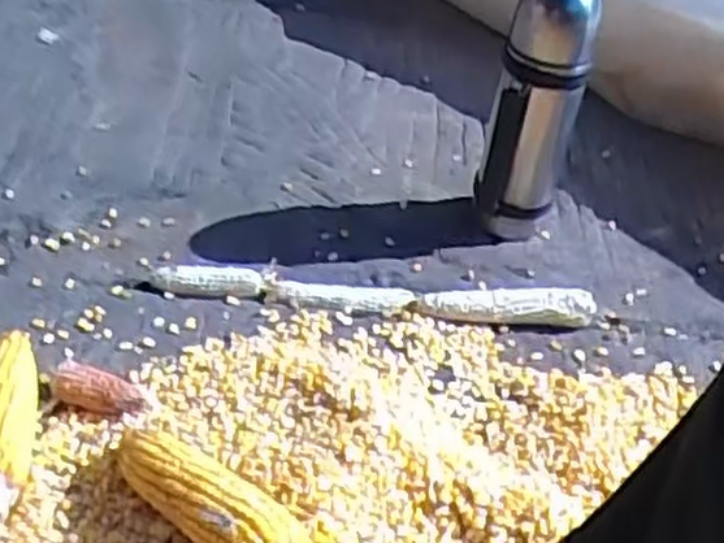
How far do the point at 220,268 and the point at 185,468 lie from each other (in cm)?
30.8

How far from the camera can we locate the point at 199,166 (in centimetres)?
115.9

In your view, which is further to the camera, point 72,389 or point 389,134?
point 389,134

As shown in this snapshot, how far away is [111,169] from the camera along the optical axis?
1135 millimetres

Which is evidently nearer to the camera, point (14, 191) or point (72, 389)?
point (72, 389)

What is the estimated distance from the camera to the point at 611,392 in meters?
0.966

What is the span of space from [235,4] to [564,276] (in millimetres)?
691

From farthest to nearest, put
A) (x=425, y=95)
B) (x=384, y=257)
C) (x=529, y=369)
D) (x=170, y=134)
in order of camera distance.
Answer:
1. (x=425, y=95)
2. (x=170, y=134)
3. (x=384, y=257)
4. (x=529, y=369)

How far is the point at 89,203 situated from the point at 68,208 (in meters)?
0.024

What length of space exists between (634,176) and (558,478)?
560mm

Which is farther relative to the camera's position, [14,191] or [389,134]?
[389,134]

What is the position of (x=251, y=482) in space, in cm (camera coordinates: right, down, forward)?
(-8.7, 16.5, 74.6)

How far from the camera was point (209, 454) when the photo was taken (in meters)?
0.807

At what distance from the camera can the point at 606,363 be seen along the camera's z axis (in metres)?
1.008

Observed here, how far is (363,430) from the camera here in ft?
2.670

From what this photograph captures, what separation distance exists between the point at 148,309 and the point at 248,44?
0.540 meters

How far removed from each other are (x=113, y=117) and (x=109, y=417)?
487 mm

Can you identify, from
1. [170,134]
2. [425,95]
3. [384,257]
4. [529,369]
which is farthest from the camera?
[425,95]

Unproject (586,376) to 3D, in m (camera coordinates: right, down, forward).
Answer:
(0.231, 0.108, 0.977)

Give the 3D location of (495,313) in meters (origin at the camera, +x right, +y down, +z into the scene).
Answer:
(0.145, 0.046, 1.028)

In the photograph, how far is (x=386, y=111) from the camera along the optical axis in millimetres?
1293

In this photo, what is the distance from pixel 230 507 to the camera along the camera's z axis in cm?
70.1

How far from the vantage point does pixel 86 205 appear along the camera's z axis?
1.101m
